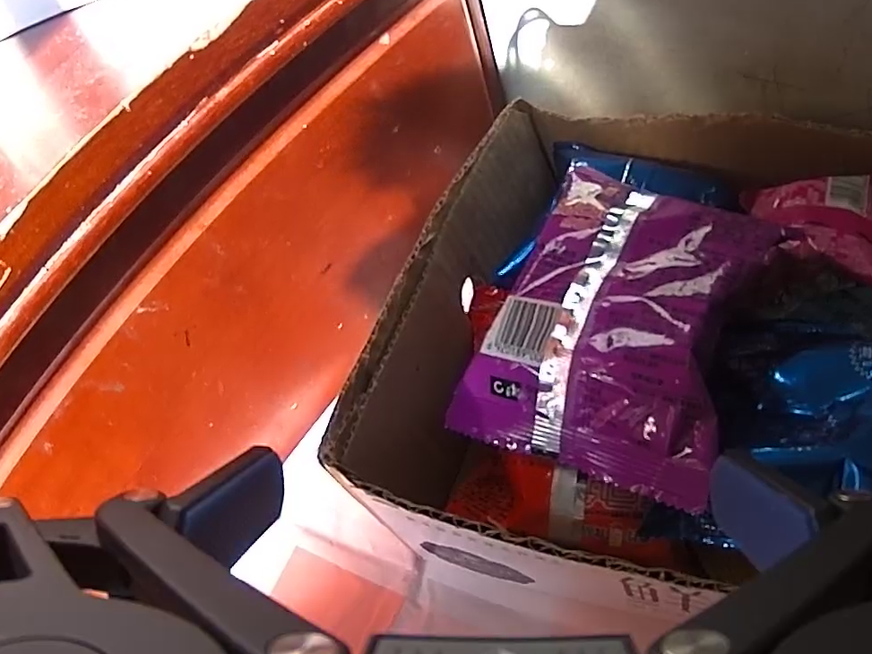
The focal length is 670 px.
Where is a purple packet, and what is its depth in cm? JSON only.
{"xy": [584, 372], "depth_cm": 19.9}
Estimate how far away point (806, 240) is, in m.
0.231
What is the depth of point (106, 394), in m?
0.200
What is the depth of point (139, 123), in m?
0.166
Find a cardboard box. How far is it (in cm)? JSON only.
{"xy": [384, 440], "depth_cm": 21.2}
